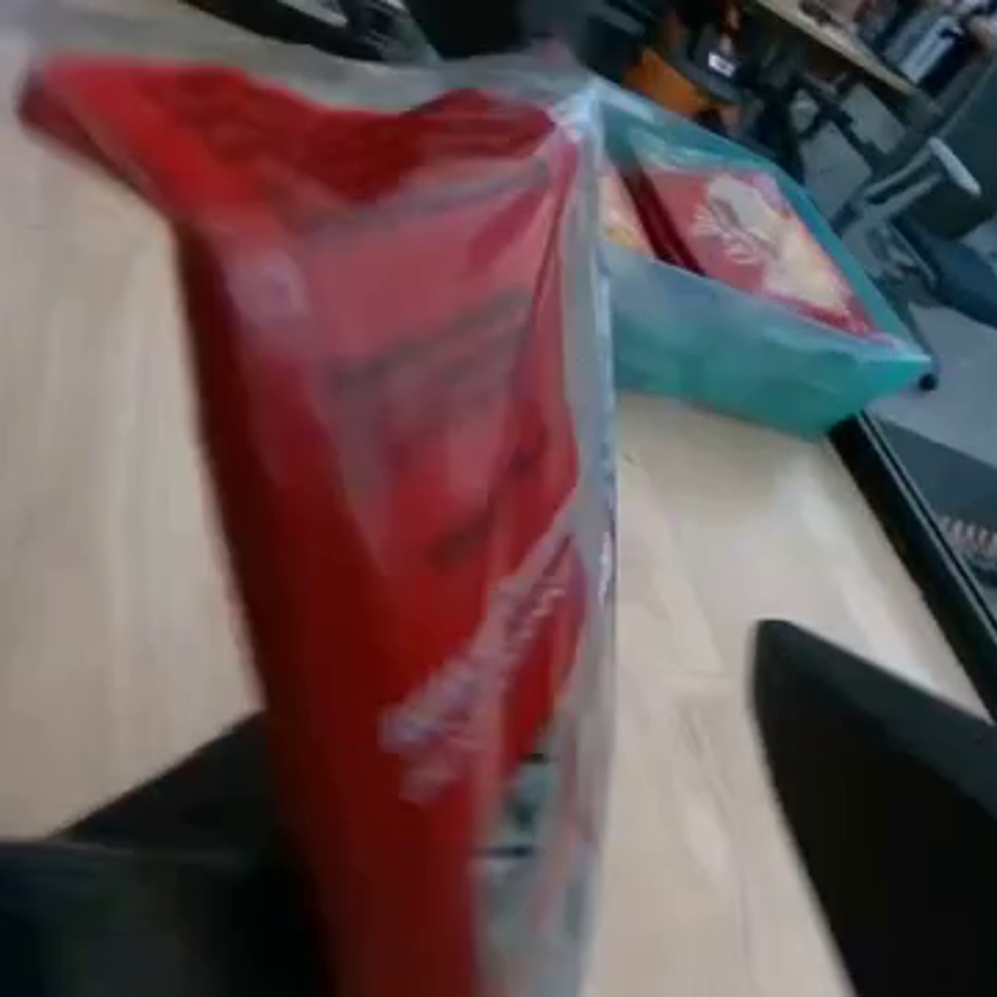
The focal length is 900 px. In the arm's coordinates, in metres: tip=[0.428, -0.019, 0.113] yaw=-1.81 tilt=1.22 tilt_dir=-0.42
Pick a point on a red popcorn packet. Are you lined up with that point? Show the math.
Red popcorn packet: pixel (386, 234)
Going straight down, the gripper lands at: (274, 978)
Error right in the picture: about -0.043 m (as if seen from straight overhead; perspective puts the point's pixel right of the landing spot)
Error up in the picture: about -0.011 m (as if seen from straight overhead; perspective puts the point's pixel above the landing spot)
Picture right, in the arm's axes = (cos(yaw), sin(yaw)) = (cos(-1.81), sin(-1.81)) = (-0.237, -0.972)
Picture up, in the arm's axes = (-sin(yaw), cos(yaw)) = (0.972, -0.237)
Move = error right * picture right + error up * picture up = -0.043 * (-0.237, -0.972) + (-0.011) * (0.972, -0.237) = (-0.001, 0.044) m
Target = tip + move = (0.428, -0.019) + (-0.001, 0.044) = (0.427, 0.025) m
Distance to move = sqrt((-0.001)^2 + 0.044^2) = 0.044 m
Lined up (within 0.02 m)? 0.044 >= 0.02, so no
